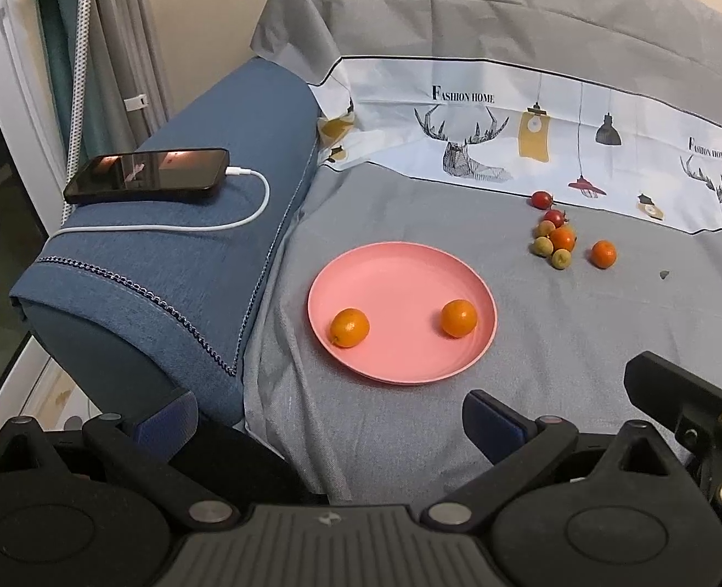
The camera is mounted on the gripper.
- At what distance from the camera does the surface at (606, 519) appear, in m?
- 0.053 m
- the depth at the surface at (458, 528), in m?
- 0.057 m
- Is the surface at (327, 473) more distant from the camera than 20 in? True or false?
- False
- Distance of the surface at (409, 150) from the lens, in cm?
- 70.7 cm
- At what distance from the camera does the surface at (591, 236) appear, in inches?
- 22.0 in
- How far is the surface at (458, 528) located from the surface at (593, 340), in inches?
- 17.6 in
